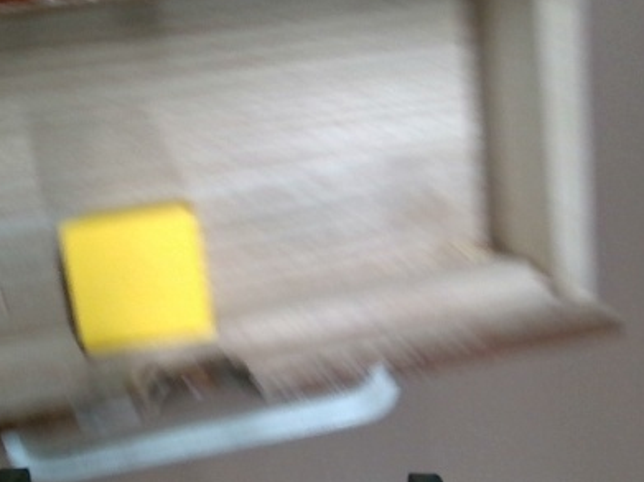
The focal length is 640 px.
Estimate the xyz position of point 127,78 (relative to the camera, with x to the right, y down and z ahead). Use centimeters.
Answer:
(-8.2, -6.9, 26.3)

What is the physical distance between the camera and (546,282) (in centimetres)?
27.5

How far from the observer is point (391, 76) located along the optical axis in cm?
28.6

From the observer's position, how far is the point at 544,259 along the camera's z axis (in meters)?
0.276

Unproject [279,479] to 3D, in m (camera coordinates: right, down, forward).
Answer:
(-0.030, 0.164, 0.432)

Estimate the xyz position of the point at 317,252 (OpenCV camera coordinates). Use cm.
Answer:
(-0.3, 0.5, 29.1)

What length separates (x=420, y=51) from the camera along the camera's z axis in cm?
28.7

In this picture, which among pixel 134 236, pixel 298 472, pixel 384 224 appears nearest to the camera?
pixel 134 236

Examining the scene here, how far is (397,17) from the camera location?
0.283 meters

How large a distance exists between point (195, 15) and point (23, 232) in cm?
11.8

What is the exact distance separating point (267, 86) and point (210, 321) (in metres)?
0.104

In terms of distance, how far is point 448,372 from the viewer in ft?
1.472

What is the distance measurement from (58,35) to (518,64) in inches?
7.53

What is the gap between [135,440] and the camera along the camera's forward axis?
0.848ft

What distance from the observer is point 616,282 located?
0.467 m

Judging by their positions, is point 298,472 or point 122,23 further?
point 298,472

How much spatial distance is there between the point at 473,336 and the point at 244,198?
11.3 cm

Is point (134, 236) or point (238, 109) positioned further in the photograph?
point (238, 109)

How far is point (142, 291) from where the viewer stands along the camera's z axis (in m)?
0.245

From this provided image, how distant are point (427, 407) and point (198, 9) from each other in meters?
0.308

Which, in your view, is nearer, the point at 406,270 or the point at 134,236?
the point at 134,236

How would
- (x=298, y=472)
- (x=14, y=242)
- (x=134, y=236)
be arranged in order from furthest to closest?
(x=298, y=472)
(x=14, y=242)
(x=134, y=236)

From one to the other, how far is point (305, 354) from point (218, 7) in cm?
14.8
